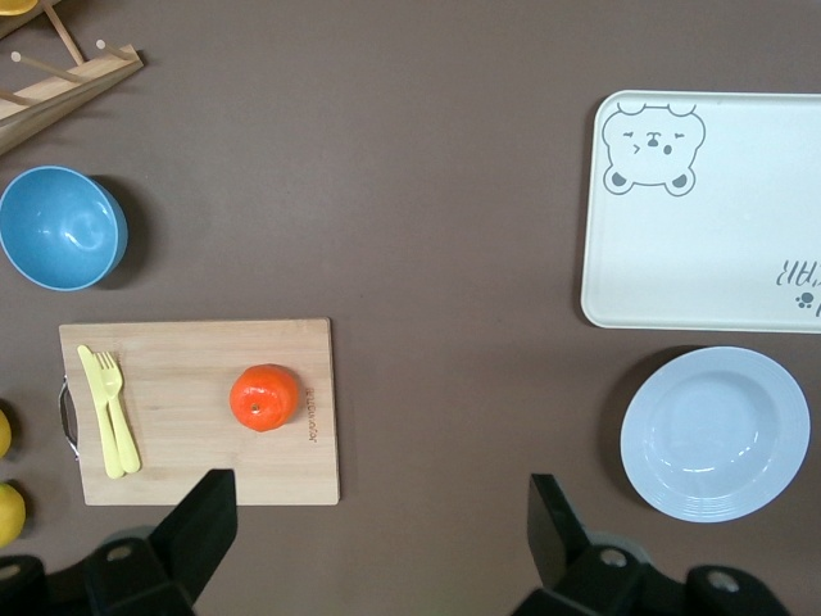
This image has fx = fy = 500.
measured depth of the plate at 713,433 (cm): 60.7
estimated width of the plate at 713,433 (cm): 22.2
